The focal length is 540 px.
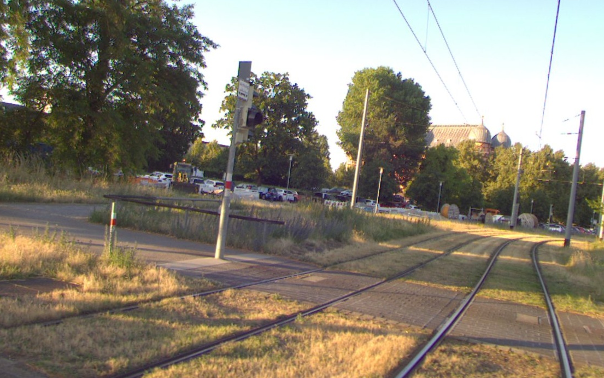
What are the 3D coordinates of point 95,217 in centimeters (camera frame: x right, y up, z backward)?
(-535, -70, -1393)

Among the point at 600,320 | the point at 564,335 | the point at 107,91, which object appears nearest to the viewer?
the point at 564,335

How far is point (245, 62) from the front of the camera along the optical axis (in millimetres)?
10829

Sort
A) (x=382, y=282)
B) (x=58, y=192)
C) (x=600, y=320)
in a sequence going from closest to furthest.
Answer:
(x=600, y=320) < (x=382, y=282) < (x=58, y=192)

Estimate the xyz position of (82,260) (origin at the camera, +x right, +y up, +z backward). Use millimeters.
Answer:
(-3178, -997, -7773)

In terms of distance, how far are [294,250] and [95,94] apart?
15.6 meters

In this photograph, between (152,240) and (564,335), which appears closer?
(564,335)

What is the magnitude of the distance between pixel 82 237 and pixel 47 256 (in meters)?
3.06

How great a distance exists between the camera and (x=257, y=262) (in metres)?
11.0

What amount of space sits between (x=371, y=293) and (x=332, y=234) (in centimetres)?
800

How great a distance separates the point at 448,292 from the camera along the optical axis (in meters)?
10.5

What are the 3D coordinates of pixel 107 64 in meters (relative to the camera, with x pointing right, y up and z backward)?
(-9.25, 5.70, -25.66)

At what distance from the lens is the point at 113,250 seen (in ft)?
27.6

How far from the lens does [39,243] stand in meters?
8.40

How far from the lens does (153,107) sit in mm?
26813

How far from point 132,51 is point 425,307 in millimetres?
25124

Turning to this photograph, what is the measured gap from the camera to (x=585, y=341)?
7.62 m

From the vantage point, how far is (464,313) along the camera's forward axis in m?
8.52

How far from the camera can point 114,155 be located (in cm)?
2497

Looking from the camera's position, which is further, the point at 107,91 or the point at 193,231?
the point at 107,91

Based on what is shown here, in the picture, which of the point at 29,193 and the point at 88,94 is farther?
the point at 88,94

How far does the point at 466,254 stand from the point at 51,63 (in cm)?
1995

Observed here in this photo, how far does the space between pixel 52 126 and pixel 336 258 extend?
21.3m
